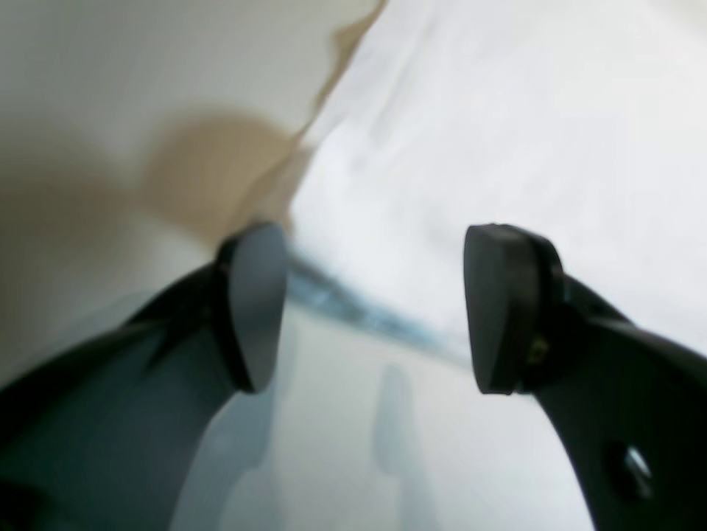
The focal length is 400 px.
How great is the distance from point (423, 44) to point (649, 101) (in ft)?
0.601

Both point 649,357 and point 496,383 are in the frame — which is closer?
point 649,357

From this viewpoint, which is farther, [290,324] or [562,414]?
[290,324]

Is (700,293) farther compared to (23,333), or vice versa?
(700,293)

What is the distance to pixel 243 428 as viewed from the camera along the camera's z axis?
0.179 m

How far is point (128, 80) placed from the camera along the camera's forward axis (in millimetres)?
204

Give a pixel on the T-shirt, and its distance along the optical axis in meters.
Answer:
(568, 147), 0.254 meters

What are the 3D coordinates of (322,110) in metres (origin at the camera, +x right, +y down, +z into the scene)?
(-0.016, -0.085, 0.224)

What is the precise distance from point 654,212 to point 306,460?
0.266m

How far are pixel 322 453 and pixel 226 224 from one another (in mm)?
117

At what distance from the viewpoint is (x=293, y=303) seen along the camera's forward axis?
0.197m

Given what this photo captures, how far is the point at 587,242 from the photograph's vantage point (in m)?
0.237

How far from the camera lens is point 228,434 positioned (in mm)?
178

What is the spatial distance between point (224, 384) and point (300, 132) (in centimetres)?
16.0

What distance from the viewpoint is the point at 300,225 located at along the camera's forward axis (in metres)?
0.207

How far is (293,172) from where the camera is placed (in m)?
0.213

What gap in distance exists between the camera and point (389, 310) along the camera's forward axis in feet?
0.668

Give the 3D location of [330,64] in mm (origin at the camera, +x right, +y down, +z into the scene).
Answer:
(-13, -115, 231)
